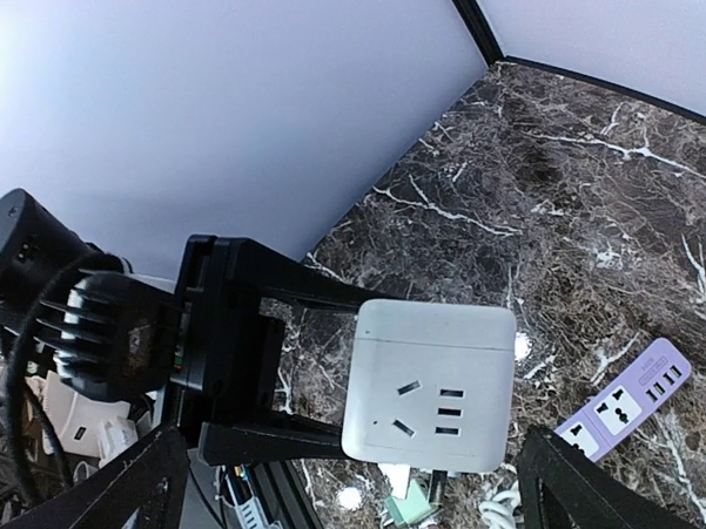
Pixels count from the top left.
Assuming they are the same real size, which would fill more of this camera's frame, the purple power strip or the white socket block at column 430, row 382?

The white socket block.

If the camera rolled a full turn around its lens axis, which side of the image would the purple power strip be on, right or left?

Right.

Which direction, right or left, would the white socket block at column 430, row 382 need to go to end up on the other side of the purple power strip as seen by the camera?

Right.

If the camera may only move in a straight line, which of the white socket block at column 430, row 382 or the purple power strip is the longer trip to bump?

The purple power strip.

